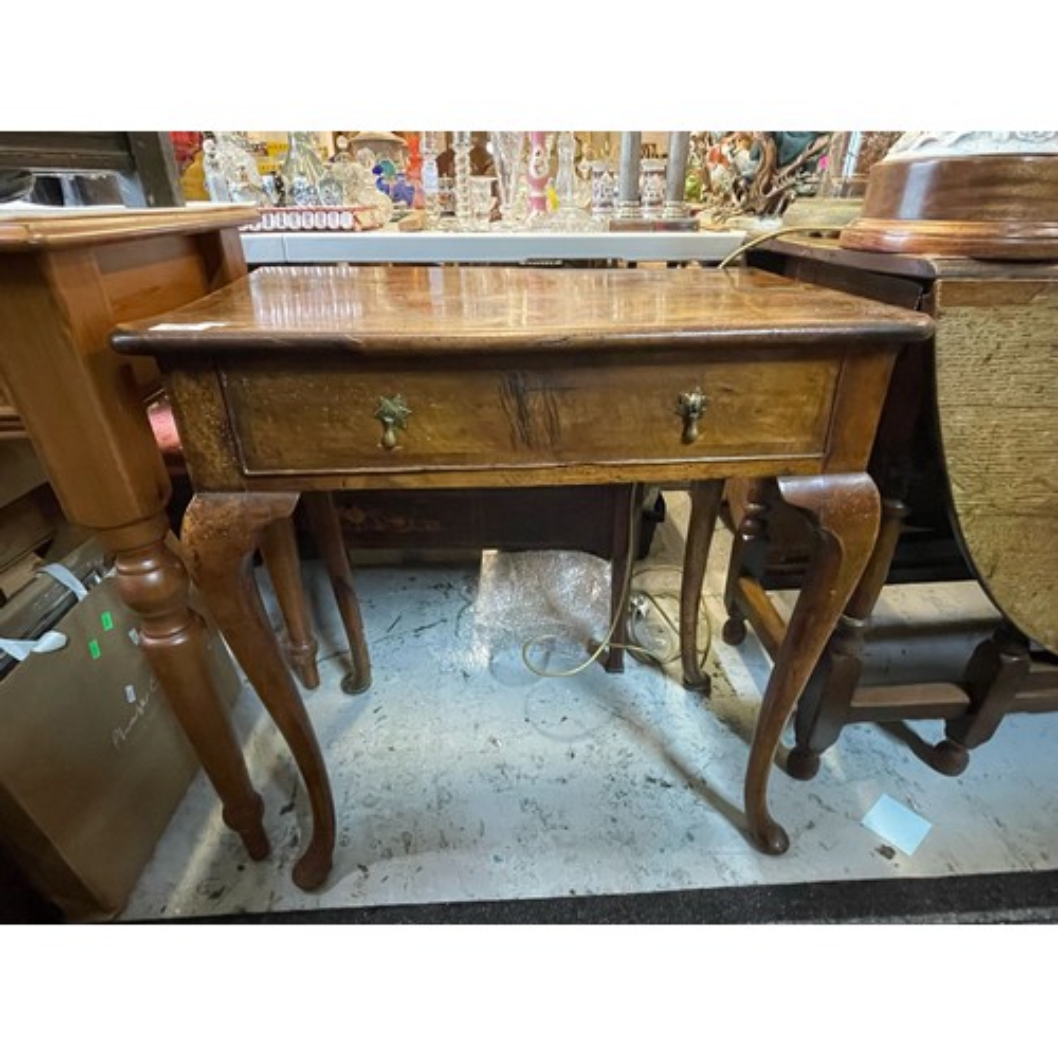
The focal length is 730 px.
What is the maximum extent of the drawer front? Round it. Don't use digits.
fifty-six centimetres
